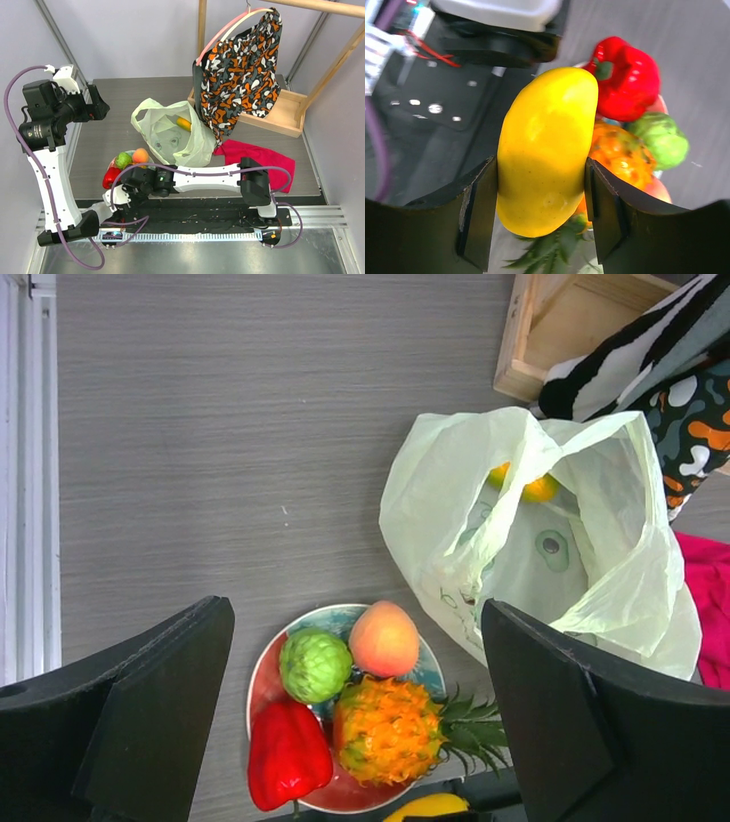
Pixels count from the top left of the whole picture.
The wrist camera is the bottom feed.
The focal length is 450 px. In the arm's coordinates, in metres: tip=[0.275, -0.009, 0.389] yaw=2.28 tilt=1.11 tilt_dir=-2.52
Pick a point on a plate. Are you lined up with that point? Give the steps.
Plate: pixel (260, 669)
Going straight down, the gripper lands at: (303, 637)
Offset right in the image ≈ -0.041 m
Offset up in the image ≈ -0.032 m
Image right, in the arm's axes = (cos(yaw), sin(yaw)) = (cos(2.28), sin(2.28)) = (-0.651, 0.759)
Image up, in the arm's axes = (-sin(yaw), cos(yaw)) = (-0.759, -0.651)
Move = offset right · image right + offset up · image up = -0.041 · (-0.651, 0.759) + (-0.032) · (-0.759, -0.651) = (0.051, -0.010) m
Target = tip + move = (0.275, -0.009) + (0.051, -0.010) = (0.326, -0.019) m
Length of the move = √(0.051² + (-0.010)²) = 0.052 m
Lined up (within 0.02 m)? 0.052 ≥ 0.02, so no
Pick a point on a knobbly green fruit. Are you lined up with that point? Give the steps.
Knobbly green fruit: pixel (313, 666)
Going straight down, the gripper lands at: (303, 637)
Offset right in the image ≈ 0.011 m
Offset up in the image ≈ -0.028 m
Image right, in the arm's axes = (cos(yaw), sin(yaw)) = (cos(2.28), sin(2.28)) = (-0.651, 0.759)
Image up, in the arm's axes = (-sin(yaw), cos(yaw)) = (-0.759, -0.651)
Move = offset right · image right + offset up · image up = 0.011 · (-0.651, 0.759) + (-0.028) · (-0.759, -0.651) = (0.014, 0.027) m
Target = tip + move = (0.275, -0.009) + (0.014, 0.027) = (0.289, 0.018) m
Length of the move = √(0.014² + 0.027²) = 0.030 m
Lined up (within 0.02 m)? 0.030 ≥ 0.02, so no
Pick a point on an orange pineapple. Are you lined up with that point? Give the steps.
Orange pineapple: pixel (387, 730)
Going straight down, the gripper lands at: (303, 637)
Offset right in the image ≈ 0.075 m
Offset up in the image ≈ -0.083 m
Image right, in the arm's axes = (cos(yaw), sin(yaw)) = (cos(2.28), sin(2.28)) = (-0.651, 0.759)
Image up, in the arm's axes = (-sin(yaw), cos(yaw)) = (-0.759, -0.651)
Move = offset right · image right + offset up · image up = 0.075 · (-0.651, 0.759) + (-0.083) · (-0.759, -0.651) = (0.014, 0.111) m
Target = tip + move = (0.275, -0.009) + (0.014, 0.111) = (0.289, 0.102) m
Length of the move = √(0.014² + 0.111²) = 0.112 m
Lined up (within 0.02 m)? 0.112 ≥ 0.02, so no
